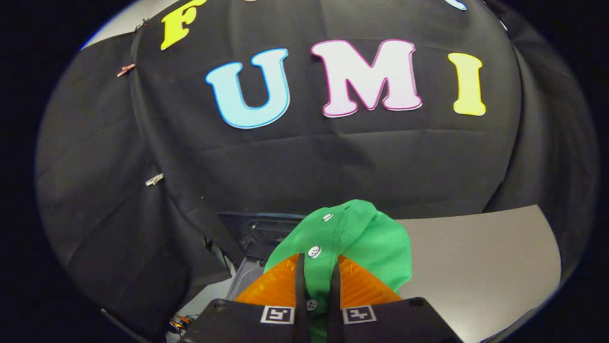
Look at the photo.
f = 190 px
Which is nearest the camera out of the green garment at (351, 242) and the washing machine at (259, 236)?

the green garment

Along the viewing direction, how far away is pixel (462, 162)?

62 cm

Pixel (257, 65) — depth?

56 cm

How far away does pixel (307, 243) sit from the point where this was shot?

14 cm

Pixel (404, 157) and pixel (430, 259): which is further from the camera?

pixel (404, 157)

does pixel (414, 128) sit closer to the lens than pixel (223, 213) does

no

